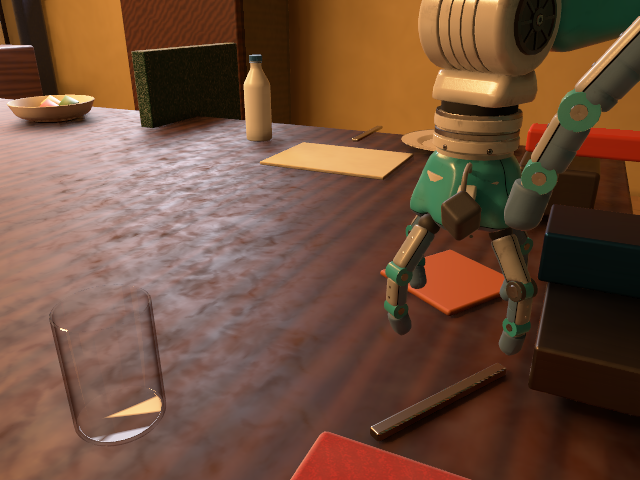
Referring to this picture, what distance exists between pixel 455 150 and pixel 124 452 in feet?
1.136

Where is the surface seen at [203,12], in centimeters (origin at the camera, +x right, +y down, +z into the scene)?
(-70.7, -138.1, 328.7)

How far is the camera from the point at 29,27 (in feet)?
15.725

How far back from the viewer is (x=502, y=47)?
1.061 feet

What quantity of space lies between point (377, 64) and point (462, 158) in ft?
12.005

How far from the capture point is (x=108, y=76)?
4921mm

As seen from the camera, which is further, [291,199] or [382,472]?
[291,199]

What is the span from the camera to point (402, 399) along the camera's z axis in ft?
1.614

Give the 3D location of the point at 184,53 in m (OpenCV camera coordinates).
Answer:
(-0.428, -0.589, 1.710)

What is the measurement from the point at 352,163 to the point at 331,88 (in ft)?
9.742

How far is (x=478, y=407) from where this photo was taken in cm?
48.1

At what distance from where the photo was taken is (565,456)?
0.428 m

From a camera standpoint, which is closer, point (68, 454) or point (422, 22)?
point (422, 22)

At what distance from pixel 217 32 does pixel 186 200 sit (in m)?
2.600

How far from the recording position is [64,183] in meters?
1.116

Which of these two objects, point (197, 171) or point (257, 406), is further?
point (197, 171)

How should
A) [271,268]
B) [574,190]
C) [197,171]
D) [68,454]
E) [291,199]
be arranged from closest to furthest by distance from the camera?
[68,454]
[271,268]
[574,190]
[291,199]
[197,171]

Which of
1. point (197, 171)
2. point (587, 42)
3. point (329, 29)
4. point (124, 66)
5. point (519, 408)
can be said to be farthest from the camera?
point (124, 66)

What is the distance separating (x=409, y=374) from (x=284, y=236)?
1.241ft

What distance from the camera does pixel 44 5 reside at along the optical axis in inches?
194.86

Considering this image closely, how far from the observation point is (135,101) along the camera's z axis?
12.349 feet

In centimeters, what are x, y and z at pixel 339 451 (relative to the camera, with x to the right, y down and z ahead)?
(1.5, 16.2, 41.4)

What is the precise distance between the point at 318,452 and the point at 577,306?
285mm
